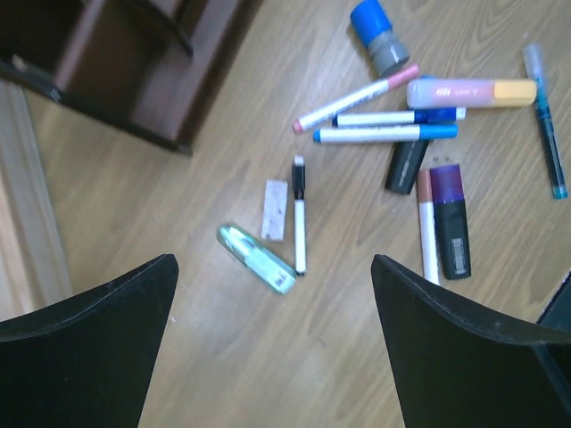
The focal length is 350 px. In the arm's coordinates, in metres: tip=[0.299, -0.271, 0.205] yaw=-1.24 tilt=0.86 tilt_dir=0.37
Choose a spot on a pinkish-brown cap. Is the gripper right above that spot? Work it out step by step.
Pinkish-brown cap: at (423, 180)
Going straight down, the gripper lands at: (290, 235)
Gap right in the picture ~ 0.123 m
Gap up in the picture ~ 0.051 m
Picture right, in the arm's axes = (cos(yaw), sin(yaw)) = (cos(-1.24), sin(-1.24)) = (0.325, -0.946)
Picture up, in the arm's axes = (-sin(yaw), cos(yaw)) = (0.946, 0.325)
Move = gap right * picture right + gap up * picture up = 0.123 * (0.325, -0.946) + 0.051 * (0.946, 0.325) = (0.088, -0.100) m
Target = tip + move = (0.299, -0.271) + (0.088, -0.100) = (0.387, -0.371) m
Length of the move = sqrt(0.088**2 + (-0.100)**2) = 0.133 m
Lined up (within 0.02 m)? 0.133 >= 0.02, so no
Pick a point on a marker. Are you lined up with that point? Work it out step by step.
Marker: at (384, 85)
Going straight down, the gripper lands at: (290, 235)
Gap right in the picture ~ 0.086 m
Gap up in the picture ~ 0.136 m
Picture right, in the arm's axes = (cos(yaw), sin(yaw)) = (cos(-1.24), sin(-1.24)) = (0.325, -0.946)
Picture up, in the arm's axes = (-sin(yaw), cos(yaw)) = (0.946, 0.325)
Move = gap right * picture right + gap up * picture up = 0.086 * (0.325, -0.946) + 0.136 * (0.946, 0.325) = (0.157, -0.037) m
Target = tip + move = (0.299, -0.271) + (0.157, -0.037) = (0.456, -0.308) m
Length of the move = sqrt(0.157**2 + (-0.037)**2) = 0.161 m
Lined up (within 0.02 m)? 0.161 >= 0.02, so no
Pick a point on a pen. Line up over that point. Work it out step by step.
Pen: at (298, 168)
Going straight down, the gripper lands at: (290, 235)
Gap right in the picture ~ 0.008 m
Gap up in the picture ~ 0.062 m
Picture right, in the arm's axes = (cos(yaw), sin(yaw)) = (cos(-1.24), sin(-1.24)) = (0.325, -0.946)
Picture up, in the arm's axes = (-sin(yaw), cos(yaw)) = (0.946, 0.325)
Move = gap right * picture right + gap up * picture up = 0.008 * (0.325, -0.946) + 0.062 * (0.946, 0.325) = (0.061, 0.013) m
Target = tip + move = (0.299, -0.271) + (0.061, 0.013) = (0.360, -0.258) m
Length of the move = sqrt(0.061**2 + 0.013**2) = 0.062 m
Lined up to begin with (within 0.02 m)? 0.062 >= 0.02, so no
